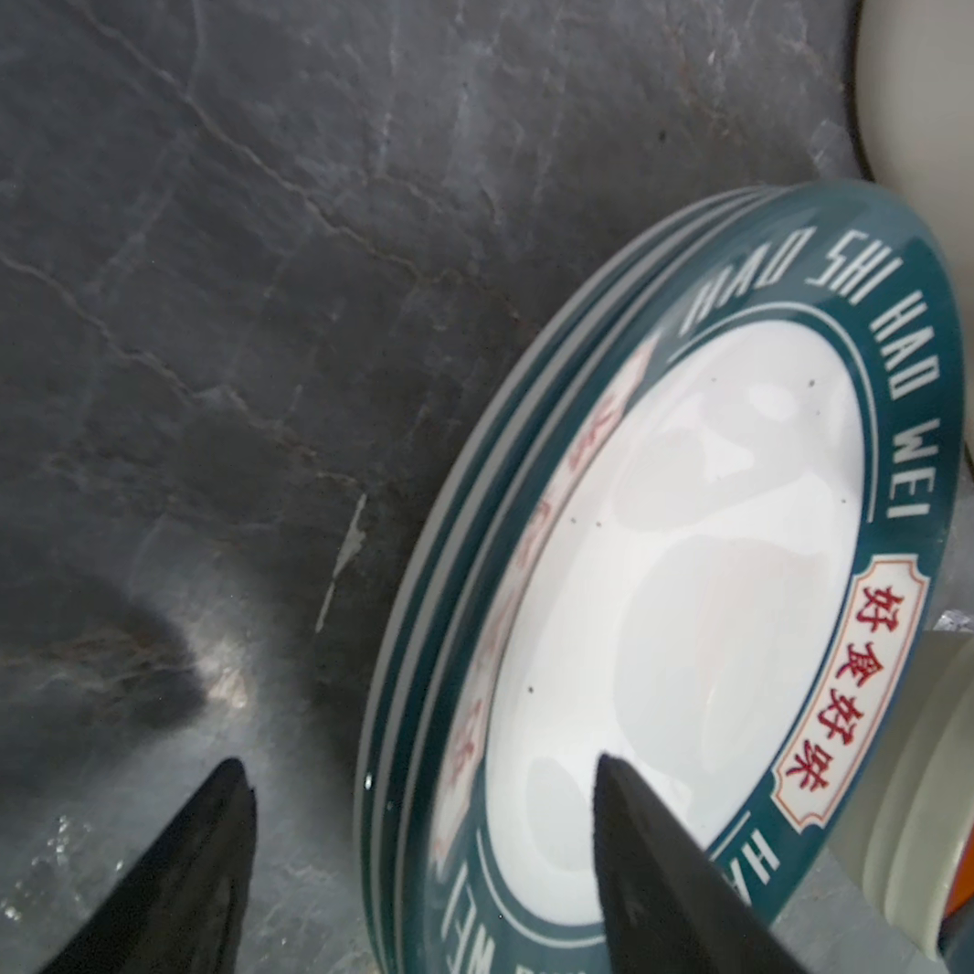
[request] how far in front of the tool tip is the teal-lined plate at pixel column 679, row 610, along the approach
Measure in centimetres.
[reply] 5.4
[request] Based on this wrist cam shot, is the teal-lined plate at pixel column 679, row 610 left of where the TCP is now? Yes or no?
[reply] No.
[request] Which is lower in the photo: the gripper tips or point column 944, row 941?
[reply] Point column 944, row 941.
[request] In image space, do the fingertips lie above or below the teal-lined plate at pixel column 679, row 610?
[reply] Below.
